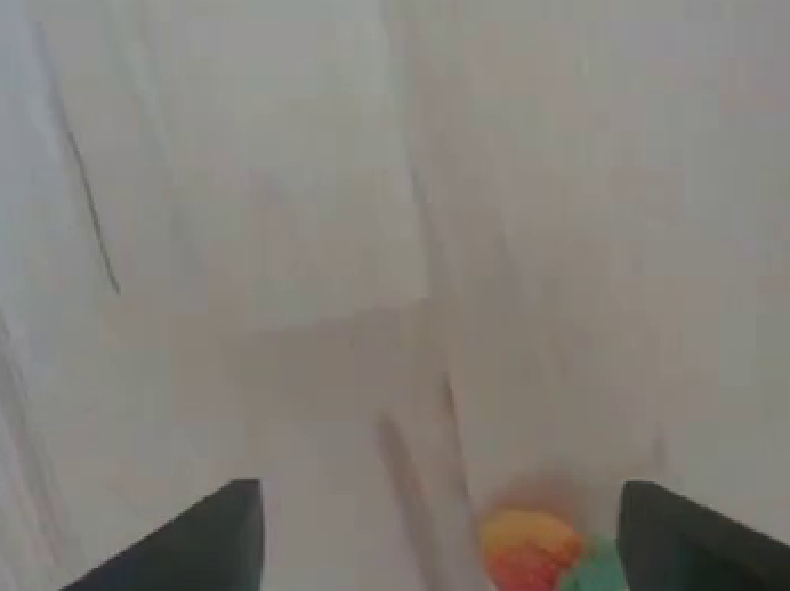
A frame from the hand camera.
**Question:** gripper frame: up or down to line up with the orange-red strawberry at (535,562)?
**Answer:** down

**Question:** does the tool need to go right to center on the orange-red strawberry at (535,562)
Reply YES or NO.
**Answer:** YES

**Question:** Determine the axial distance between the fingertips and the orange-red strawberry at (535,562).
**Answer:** 42 mm

